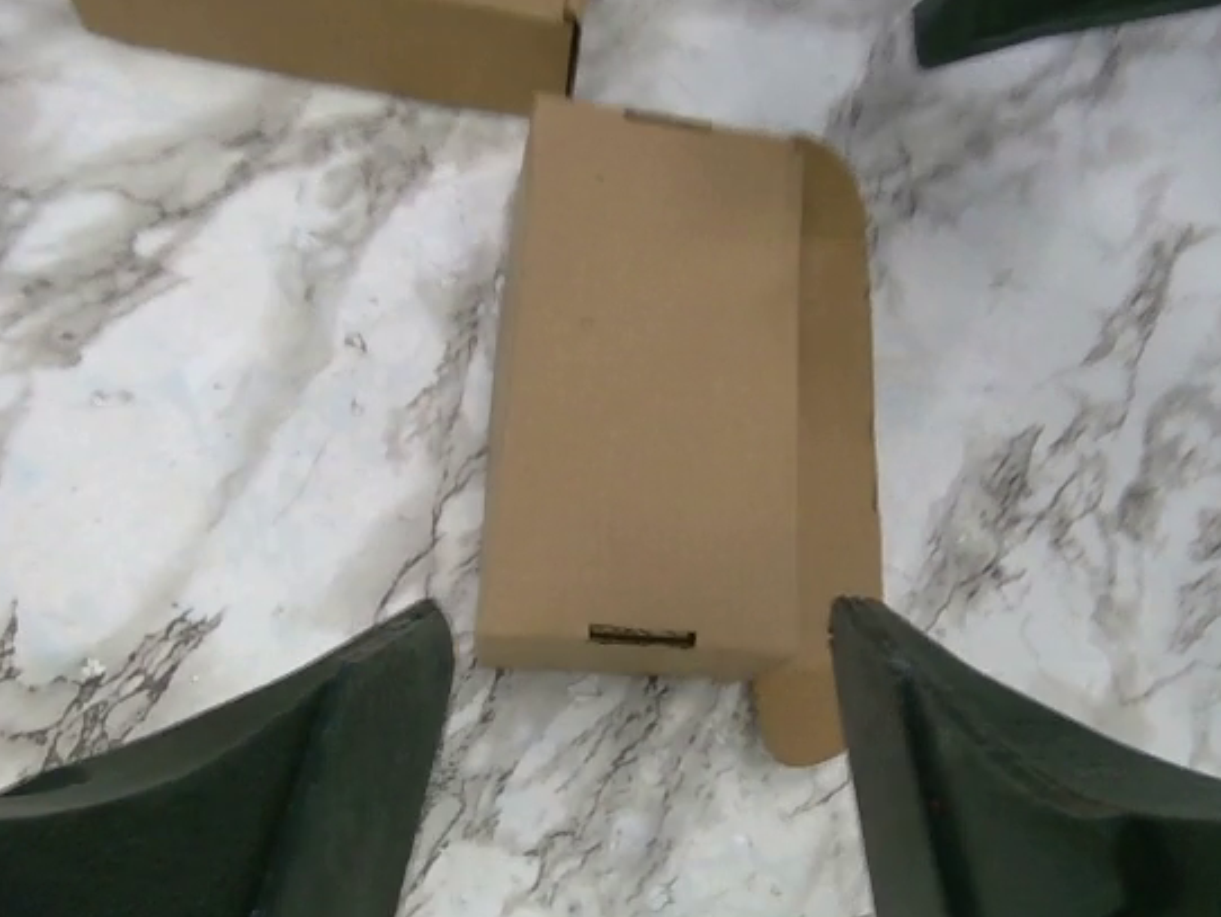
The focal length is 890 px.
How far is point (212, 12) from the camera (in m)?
0.310
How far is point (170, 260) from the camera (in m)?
0.305
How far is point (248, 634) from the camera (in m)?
0.274
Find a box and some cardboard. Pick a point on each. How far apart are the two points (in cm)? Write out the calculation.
Box: at (478, 32), depth: about 31.3 cm
Cardboard: at (683, 483), depth: about 26.0 cm
Offset in the image plane: about 17.8 cm
Depth offset = 31.3 - 26.0 = 5.3 cm
Total distance = sqrt(offset in the image plane^2 + depth offset^2) = sqrt(17.8^2 + 5.3^2) = 18.6 cm
